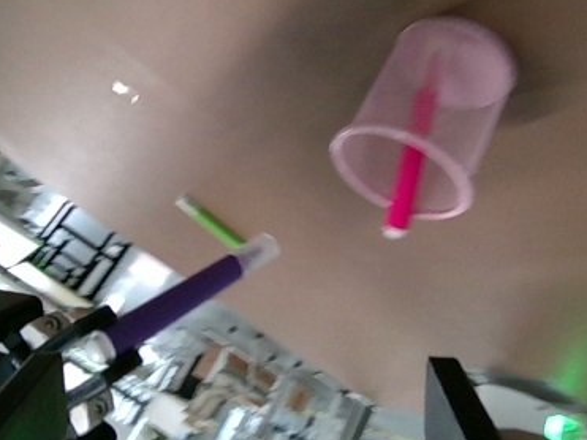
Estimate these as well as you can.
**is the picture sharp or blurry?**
a bit blurry

**Is the magenta pen seen at column 409, row 162 left or right of the gripper, and by how much in centimeters?**
right: 8.3

**right of the claw: the point seen at column 456, row 75?**
yep

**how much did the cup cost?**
can't tell from the photo

**Per the end effector's camera, does it need to go up or down to point at the point seen at column 456, row 75?**
up

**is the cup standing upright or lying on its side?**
the cup is lying on its side.

